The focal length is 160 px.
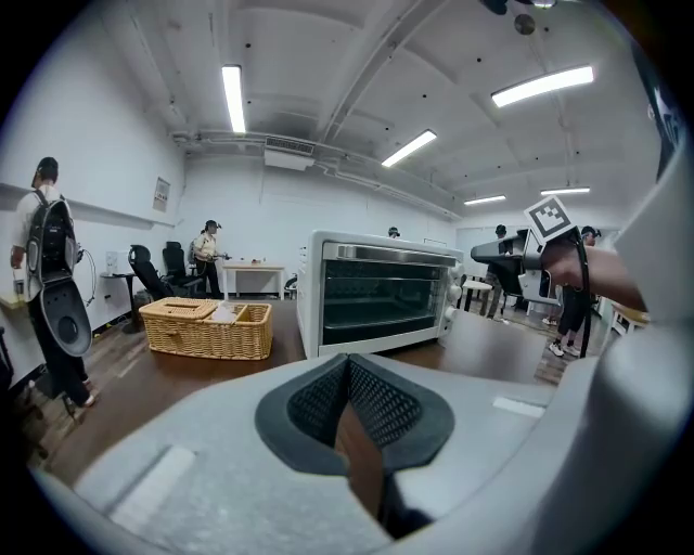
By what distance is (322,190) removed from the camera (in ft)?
11.823

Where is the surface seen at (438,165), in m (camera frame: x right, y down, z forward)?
(2.372, -2.859, 3.417)

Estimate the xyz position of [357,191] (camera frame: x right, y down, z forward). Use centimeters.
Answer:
(28.3, -218.2, 392.2)

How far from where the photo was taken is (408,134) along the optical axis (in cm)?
262.1

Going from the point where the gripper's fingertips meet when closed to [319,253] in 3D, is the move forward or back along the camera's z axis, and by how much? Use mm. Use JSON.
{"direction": "forward", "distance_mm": 159}

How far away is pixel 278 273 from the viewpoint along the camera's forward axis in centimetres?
336.6

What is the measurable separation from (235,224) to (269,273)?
1266mm

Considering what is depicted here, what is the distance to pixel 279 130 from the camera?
2.487 metres

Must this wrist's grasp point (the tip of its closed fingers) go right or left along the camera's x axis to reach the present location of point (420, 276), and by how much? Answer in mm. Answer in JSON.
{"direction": "right", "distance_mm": 171}

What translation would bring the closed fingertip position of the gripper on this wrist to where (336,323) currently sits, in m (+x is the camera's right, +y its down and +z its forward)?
(-0.027, 0.043, 0.216)

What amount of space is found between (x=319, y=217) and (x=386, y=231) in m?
1.889

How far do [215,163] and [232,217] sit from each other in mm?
1355

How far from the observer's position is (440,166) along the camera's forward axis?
11.246ft

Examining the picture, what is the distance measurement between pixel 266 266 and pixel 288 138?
89.99 inches

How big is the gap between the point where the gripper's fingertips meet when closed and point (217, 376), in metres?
0.303

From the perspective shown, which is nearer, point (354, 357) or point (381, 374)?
point (381, 374)

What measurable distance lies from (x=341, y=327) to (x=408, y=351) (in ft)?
0.666

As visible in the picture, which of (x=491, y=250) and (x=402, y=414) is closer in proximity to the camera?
(x=402, y=414)

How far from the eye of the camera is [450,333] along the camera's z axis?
49.2cm

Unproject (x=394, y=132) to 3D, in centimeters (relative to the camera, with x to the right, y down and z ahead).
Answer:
(97.3, -292.2, 263.3)

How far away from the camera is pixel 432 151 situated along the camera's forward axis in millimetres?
2953

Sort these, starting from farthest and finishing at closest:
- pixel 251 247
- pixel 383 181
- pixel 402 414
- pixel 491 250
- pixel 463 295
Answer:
1. pixel 383 181
2. pixel 251 247
3. pixel 463 295
4. pixel 491 250
5. pixel 402 414

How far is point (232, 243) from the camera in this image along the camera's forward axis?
9.807ft

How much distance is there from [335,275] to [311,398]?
237mm

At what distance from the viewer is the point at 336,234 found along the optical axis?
27.3 cm

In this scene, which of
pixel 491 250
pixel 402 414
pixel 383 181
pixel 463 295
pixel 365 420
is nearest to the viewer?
pixel 402 414

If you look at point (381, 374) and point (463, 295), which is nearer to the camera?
point (381, 374)
